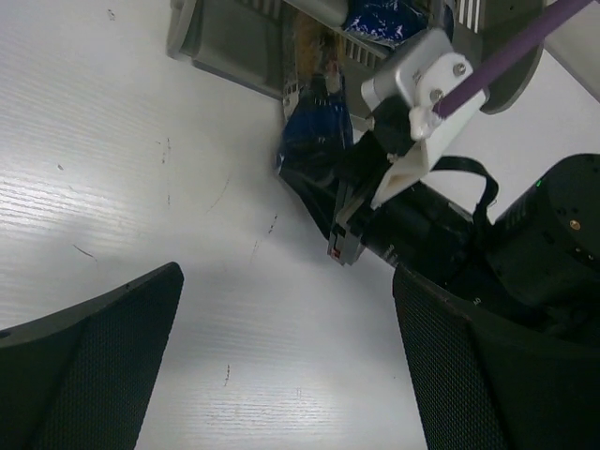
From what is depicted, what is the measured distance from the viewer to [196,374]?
0.951ft

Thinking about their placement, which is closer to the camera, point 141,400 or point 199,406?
point 141,400

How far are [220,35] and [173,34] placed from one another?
36 millimetres

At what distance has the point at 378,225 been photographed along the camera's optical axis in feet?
0.74

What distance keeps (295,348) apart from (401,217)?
180 mm

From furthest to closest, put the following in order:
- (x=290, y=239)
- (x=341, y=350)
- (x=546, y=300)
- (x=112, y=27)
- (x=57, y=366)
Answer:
(x=341, y=350) → (x=290, y=239) → (x=112, y=27) → (x=546, y=300) → (x=57, y=366)

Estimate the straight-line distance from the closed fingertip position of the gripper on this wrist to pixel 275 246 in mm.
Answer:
180

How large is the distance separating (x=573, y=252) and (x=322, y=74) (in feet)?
0.74

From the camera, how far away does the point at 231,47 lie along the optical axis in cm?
28.9

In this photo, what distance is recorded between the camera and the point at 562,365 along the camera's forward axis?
51mm

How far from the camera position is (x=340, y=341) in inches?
14.43

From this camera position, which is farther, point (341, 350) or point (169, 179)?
point (341, 350)

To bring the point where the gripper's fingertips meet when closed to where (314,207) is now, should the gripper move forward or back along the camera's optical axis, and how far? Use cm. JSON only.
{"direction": "forward", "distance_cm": 14.6}

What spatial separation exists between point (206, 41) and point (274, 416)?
0.32 m

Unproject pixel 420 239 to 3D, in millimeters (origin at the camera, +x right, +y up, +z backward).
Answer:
(71, -7, -217)

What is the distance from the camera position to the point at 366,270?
386 millimetres

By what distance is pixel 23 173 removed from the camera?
0.23 metres

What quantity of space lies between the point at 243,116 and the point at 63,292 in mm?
190

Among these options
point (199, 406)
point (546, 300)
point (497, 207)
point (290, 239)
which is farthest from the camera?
point (497, 207)

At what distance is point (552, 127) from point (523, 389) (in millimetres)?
701

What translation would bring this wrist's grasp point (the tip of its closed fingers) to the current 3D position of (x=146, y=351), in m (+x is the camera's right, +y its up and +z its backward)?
(-0.042, -0.022, 0.034)

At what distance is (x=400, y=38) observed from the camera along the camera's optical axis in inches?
8.79

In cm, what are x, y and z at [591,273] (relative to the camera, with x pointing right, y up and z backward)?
(11.9, -1.8, -14.8)

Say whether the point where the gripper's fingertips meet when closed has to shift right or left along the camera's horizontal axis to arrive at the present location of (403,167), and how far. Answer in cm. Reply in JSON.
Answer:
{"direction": "right", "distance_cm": 5.7}

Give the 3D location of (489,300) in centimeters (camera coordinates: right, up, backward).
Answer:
(10.7, -4.1, -20.6)

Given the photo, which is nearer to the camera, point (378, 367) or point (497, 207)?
point (378, 367)

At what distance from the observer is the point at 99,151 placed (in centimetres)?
25.6
